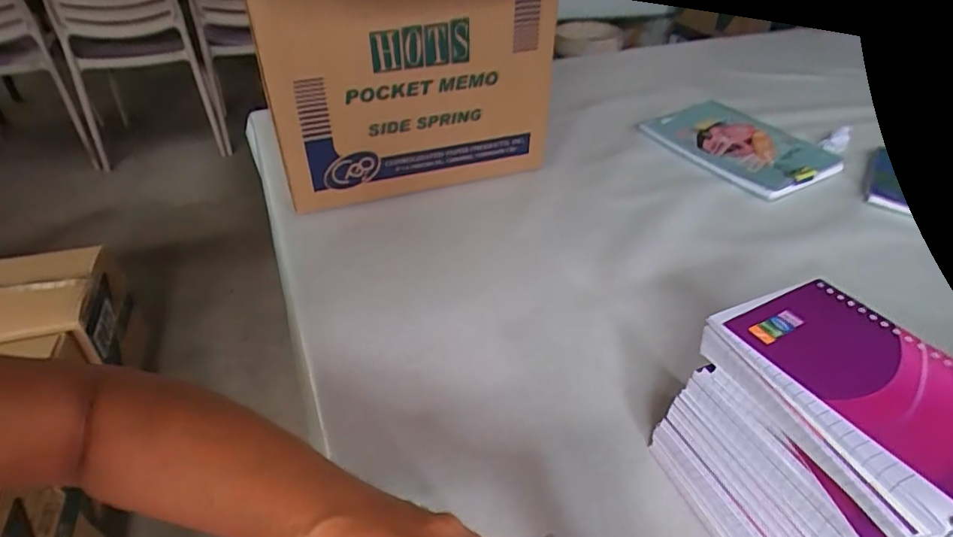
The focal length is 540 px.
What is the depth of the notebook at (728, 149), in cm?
76.9
